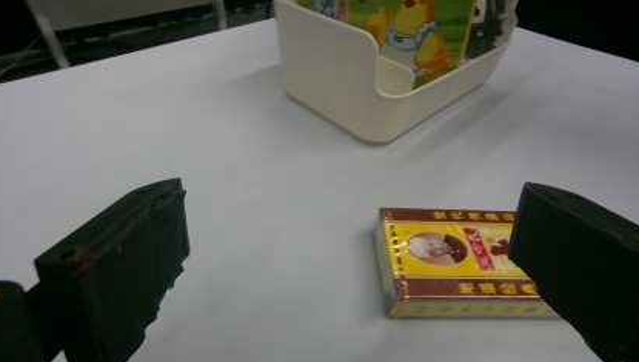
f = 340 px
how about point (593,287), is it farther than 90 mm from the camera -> no
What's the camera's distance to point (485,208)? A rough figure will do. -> Estimated at 24 cm.
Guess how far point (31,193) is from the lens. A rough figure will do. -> Estimated at 22 cm.
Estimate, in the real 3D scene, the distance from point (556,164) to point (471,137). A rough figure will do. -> roughly 7 cm
